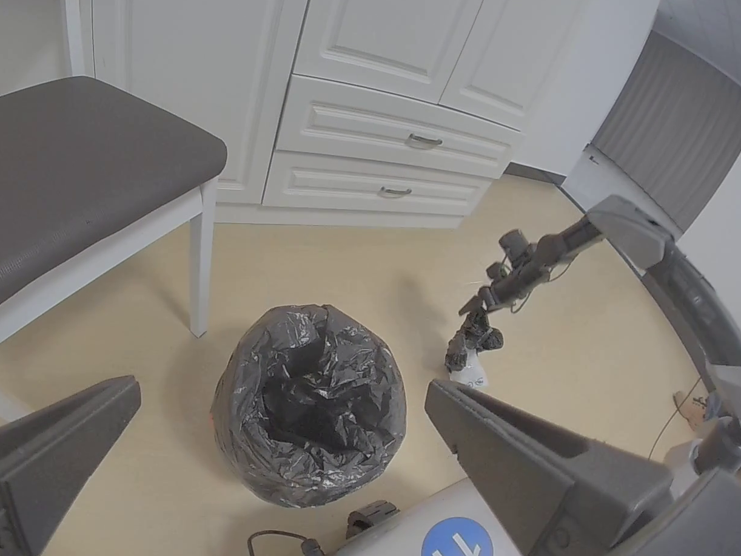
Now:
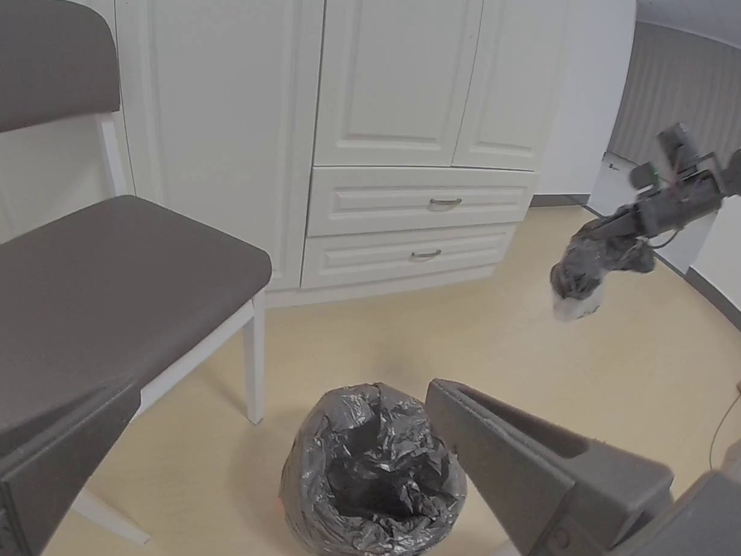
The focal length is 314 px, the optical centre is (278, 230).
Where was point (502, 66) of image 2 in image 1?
[510, 14]
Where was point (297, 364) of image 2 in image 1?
[248, 281]
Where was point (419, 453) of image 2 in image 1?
[360, 383]
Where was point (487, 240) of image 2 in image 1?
[459, 190]
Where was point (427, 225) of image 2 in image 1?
[402, 161]
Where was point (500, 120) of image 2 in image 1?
[497, 70]
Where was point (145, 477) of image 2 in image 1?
[80, 382]
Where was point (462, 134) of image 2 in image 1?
[455, 73]
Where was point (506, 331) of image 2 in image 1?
[462, 283]
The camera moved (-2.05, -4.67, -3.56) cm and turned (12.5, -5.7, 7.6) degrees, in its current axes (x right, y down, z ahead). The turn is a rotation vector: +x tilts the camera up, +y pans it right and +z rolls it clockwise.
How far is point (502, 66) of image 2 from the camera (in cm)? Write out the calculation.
In image 1: (510, 14)
Lens distortion: too large to triangulate
Estimated depth ≈ 65.3 cm
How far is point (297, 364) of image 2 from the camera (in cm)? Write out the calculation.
In image 1: (248, 281)
Lens distortion: small
Corrected for the turn = (248, 281) rotated by (-12.5, 5.7, -7.6) degrees = (291, 356)
Parallax in y = 356 - 364 = -8 px, too small to triangulate
Estimated depth ≈ 76.3 cm
